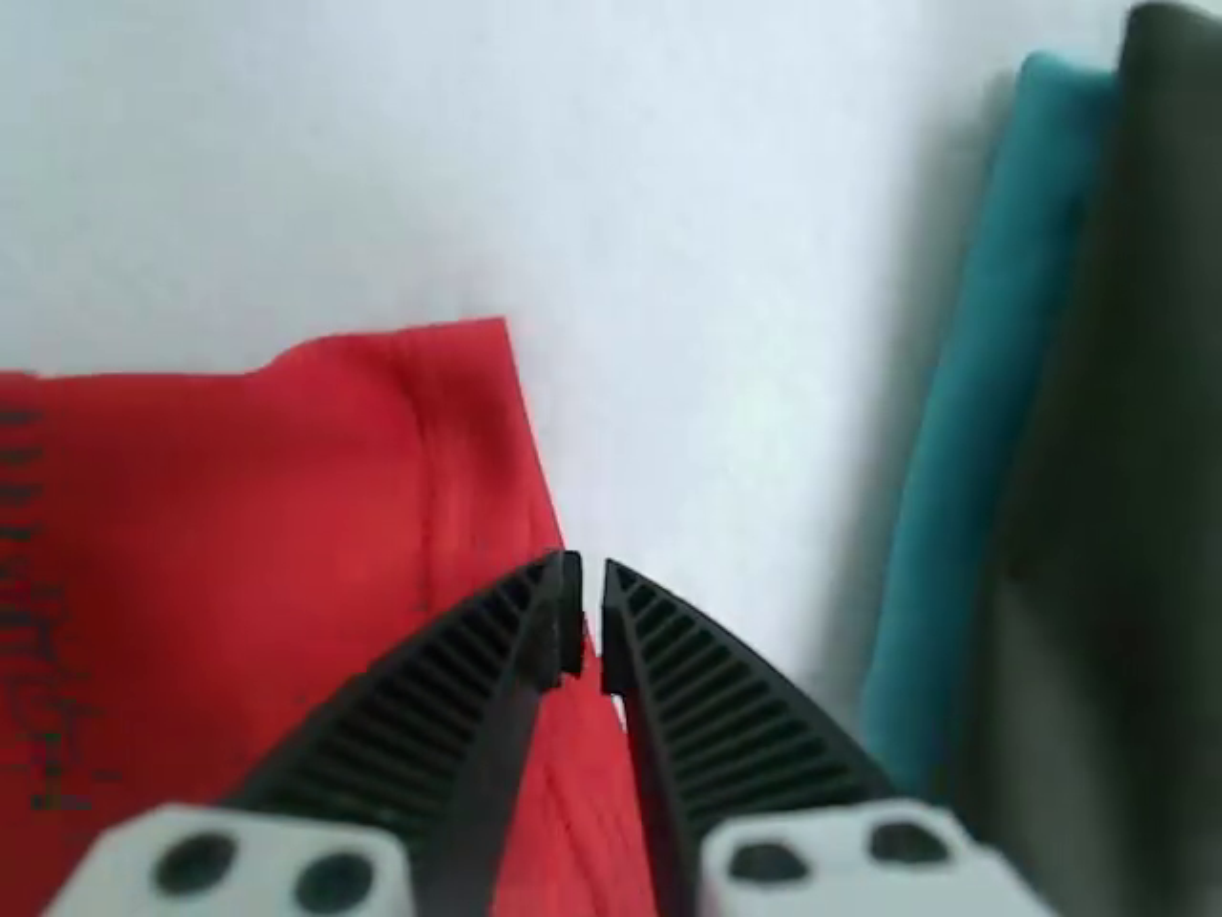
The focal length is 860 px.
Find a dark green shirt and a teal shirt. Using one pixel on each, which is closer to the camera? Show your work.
Dark green shirt: pixel (1127, 478), depth ≈ 11.5 cm
Teal shirt: pixel (974, 440), depth ≈ 13.7 cm
Comparison: 11.5 < 13.7
Closer to the camera: dark green shirt
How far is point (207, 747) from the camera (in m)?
0.147
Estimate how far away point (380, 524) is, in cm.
15.0
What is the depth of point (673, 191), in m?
0.143
